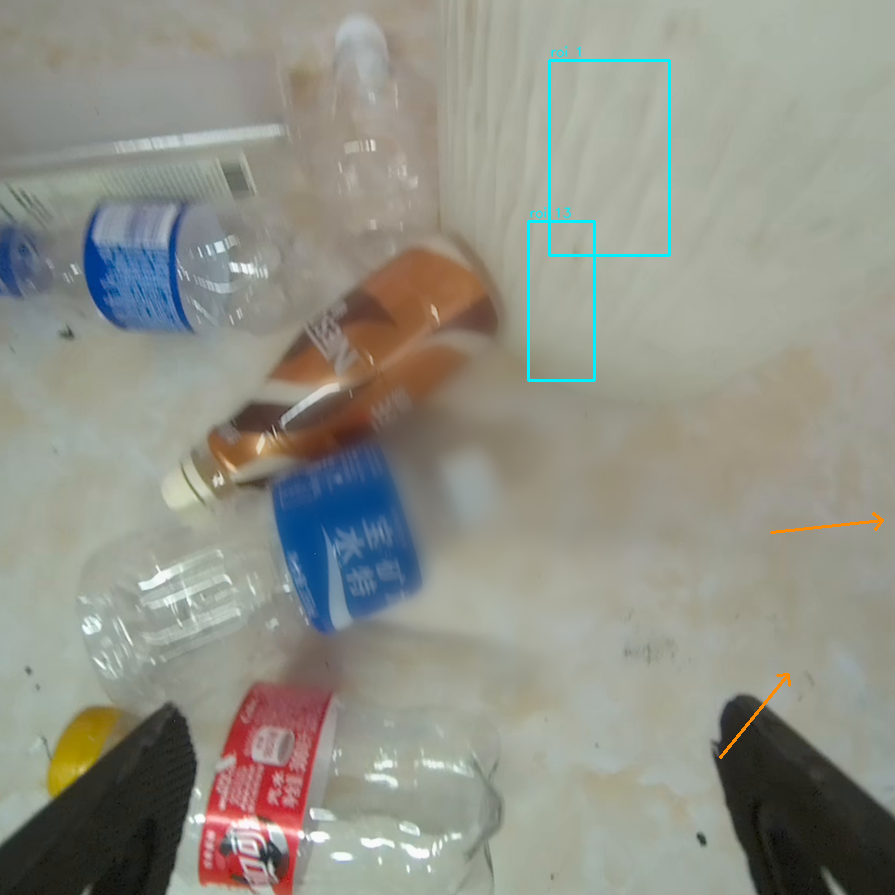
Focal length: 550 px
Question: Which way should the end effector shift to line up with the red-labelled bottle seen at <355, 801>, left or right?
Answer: Left.

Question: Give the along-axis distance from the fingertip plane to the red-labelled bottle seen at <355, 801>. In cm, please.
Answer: About 4.9 centimetres.

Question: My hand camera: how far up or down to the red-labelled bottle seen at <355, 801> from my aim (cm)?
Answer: 10.4 centimetres down.

